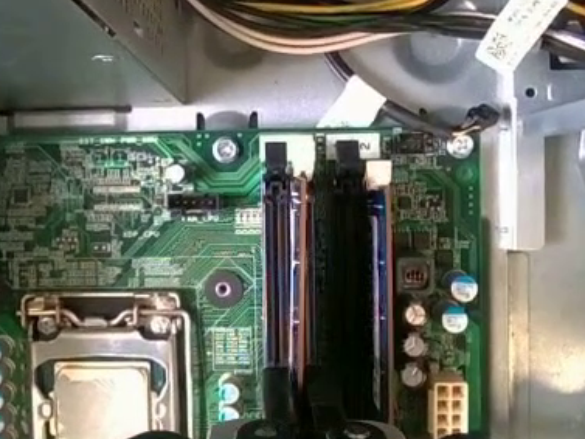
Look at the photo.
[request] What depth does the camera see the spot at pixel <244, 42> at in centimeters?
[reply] 19.7 cm.
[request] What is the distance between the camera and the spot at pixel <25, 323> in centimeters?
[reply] 18.6 cm.
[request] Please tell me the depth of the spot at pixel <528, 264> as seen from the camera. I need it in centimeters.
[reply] 21.2 cm.
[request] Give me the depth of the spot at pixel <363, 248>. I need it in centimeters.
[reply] 17.6 cm.
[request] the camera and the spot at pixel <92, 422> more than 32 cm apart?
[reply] No.
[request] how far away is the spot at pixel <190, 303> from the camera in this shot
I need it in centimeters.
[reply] 19.2 cm.
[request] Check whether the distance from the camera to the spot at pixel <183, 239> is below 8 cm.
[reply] No.
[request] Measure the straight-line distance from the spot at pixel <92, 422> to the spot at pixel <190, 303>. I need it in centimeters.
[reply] 4.8 cm.
